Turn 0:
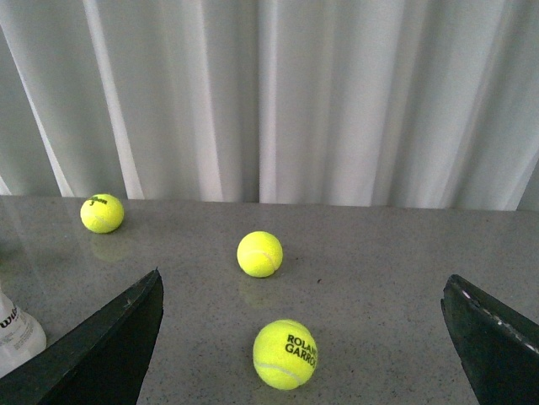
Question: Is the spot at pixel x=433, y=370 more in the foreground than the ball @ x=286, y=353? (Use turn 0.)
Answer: No

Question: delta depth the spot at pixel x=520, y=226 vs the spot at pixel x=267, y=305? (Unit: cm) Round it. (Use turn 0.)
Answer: 18 centimetres

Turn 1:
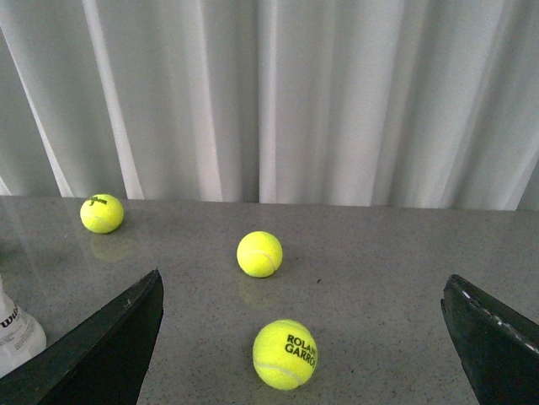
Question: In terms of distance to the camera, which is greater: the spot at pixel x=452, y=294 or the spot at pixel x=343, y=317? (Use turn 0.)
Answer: The spot at pixel x=343, y=317

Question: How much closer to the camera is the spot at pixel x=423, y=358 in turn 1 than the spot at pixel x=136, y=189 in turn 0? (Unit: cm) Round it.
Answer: 31 centimetres

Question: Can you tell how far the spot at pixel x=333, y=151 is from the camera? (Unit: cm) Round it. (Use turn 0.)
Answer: 67 centimetres

